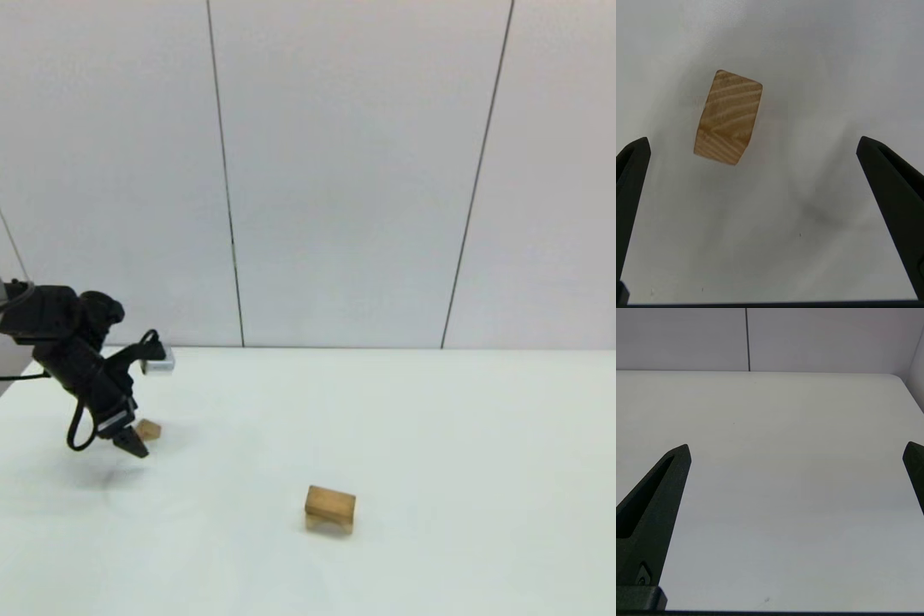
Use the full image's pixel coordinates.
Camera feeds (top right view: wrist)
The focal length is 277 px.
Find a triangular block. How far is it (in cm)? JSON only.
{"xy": [727, 117], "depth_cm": 13.2}
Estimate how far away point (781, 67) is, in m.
0.14
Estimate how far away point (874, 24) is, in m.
0.13
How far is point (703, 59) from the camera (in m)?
0.14
